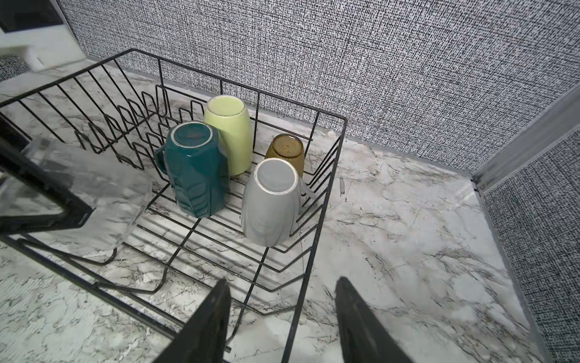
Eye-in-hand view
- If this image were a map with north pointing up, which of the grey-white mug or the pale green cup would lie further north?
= the pale green cup
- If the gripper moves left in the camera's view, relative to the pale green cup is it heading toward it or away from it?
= toward it
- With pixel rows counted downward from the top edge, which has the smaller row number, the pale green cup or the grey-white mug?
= the pale green cup
